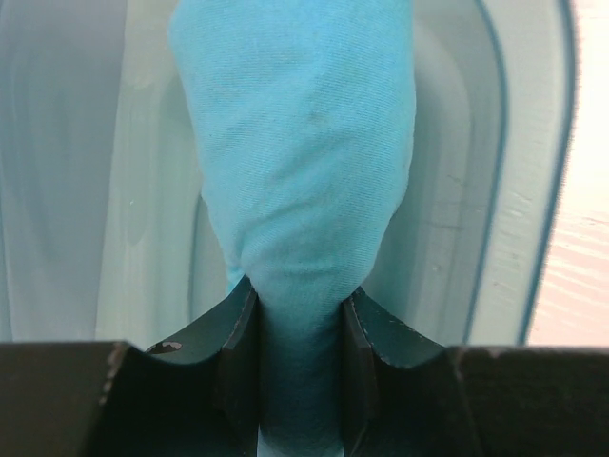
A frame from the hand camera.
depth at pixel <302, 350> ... 0.11 m.
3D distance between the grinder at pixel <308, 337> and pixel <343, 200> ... Not in this picture.
